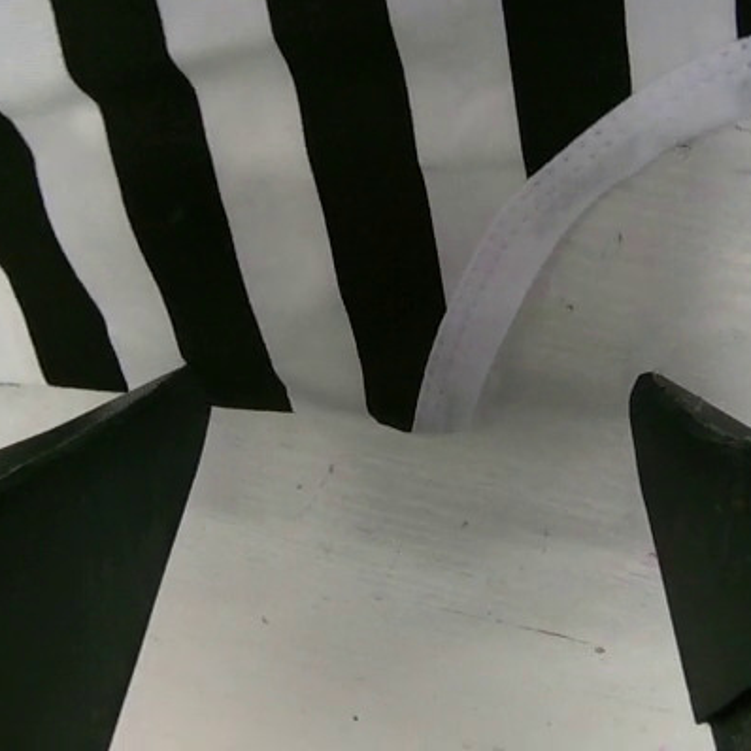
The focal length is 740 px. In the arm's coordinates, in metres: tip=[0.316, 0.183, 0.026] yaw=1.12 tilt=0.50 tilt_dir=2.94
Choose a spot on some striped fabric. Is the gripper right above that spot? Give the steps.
Striped fabric: at (206, 108)
Where the gripper would land: (425, 366)
Error right in the image ≈ -0.041 m
Error up in the image ≈ 0.053 m
Image right, in the arm's axes = (cos(yaw), sin(yaw)) = (cos(1.12), sin(1.12)) = (0.436, 0.900)
Image up, in the arm's axes = (-sin(yaw), cos(yaw)) = (-0.900, 0.436)
Move = error right × image right + error up × image up = -0.041 × (0.436, 0.900) + 0.053 × (-0.900, 0.436) = (-0.066, -0.014) m
Goal = tip + move = (0.316, 0.183) + (-0.066, -0.014) = (0.250, 0.169) m
Length of the move = √((-0.066)² + (-0.014)²) = 0.067 m
Lined up (within 0.02 m)? 0.067 ≥ 0.02, so no
